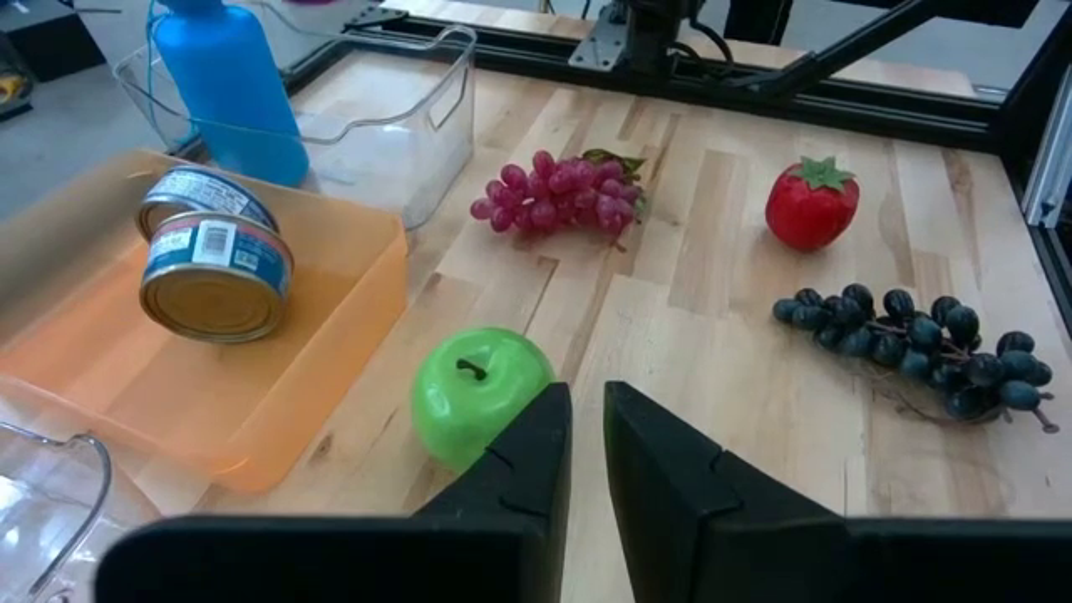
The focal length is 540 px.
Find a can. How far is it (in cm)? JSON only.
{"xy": [218, 275], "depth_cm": 31.6}
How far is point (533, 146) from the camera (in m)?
0.53
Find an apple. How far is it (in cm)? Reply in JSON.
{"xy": [486, 371], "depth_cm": 27.9}
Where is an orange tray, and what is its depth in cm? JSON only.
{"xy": [213, 404], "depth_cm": 33.9}
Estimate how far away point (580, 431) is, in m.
0.33
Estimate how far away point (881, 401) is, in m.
0.34
